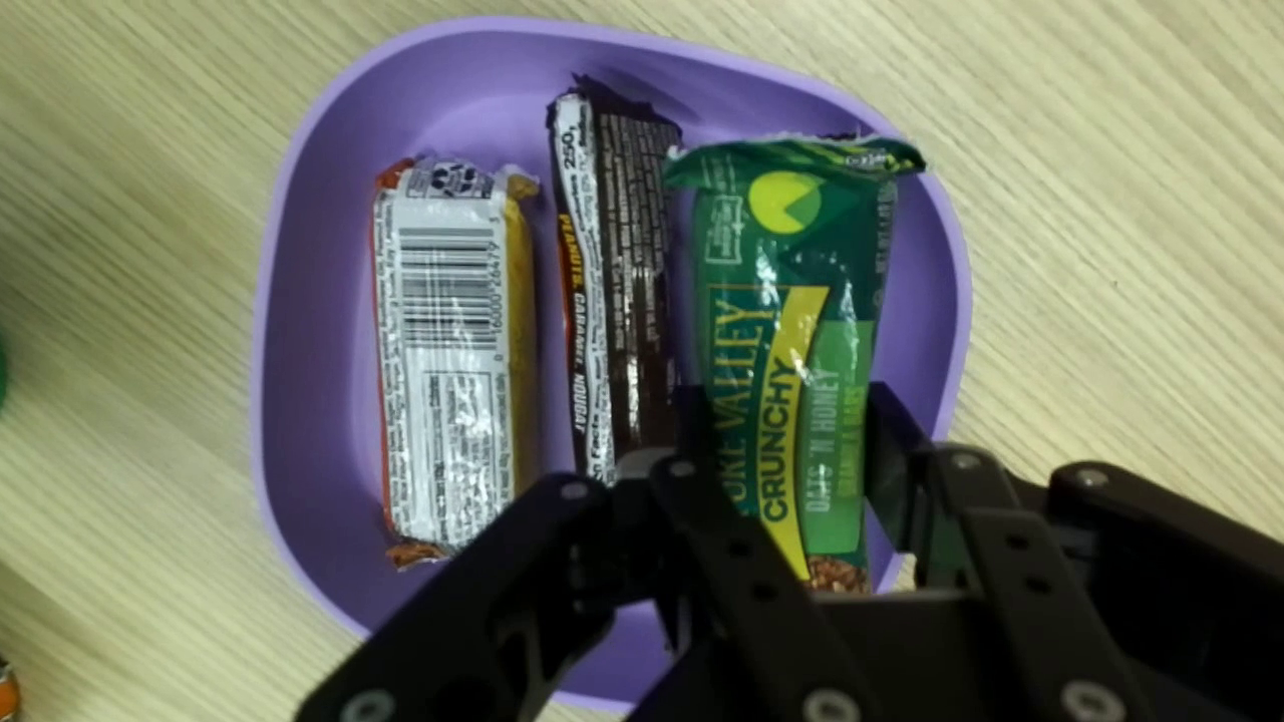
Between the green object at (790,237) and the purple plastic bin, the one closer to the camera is the green object.
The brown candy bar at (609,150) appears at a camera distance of 17.9 cm.
